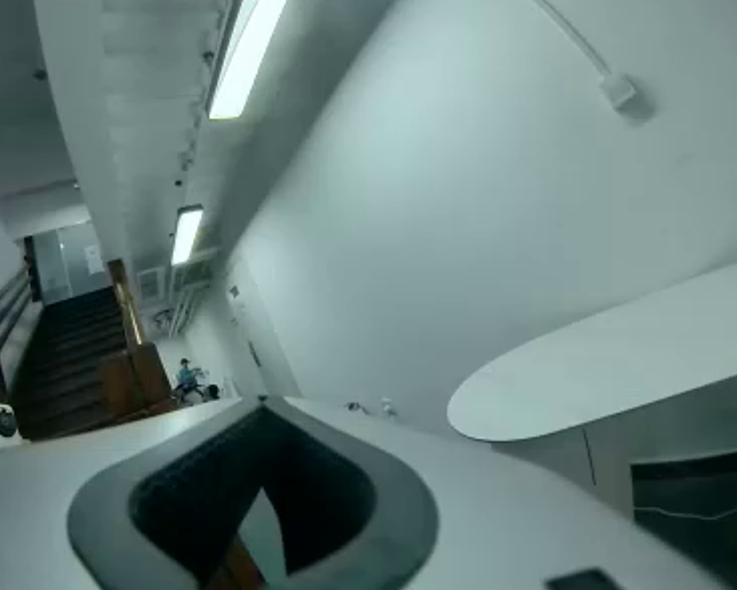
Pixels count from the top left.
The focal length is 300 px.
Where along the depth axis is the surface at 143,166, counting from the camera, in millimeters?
1591
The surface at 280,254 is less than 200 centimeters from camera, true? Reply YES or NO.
NO
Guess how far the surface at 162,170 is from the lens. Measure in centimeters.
176.2
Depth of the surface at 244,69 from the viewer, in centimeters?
100.9
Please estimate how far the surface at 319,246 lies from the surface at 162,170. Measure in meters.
1.333
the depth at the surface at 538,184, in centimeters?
102.0
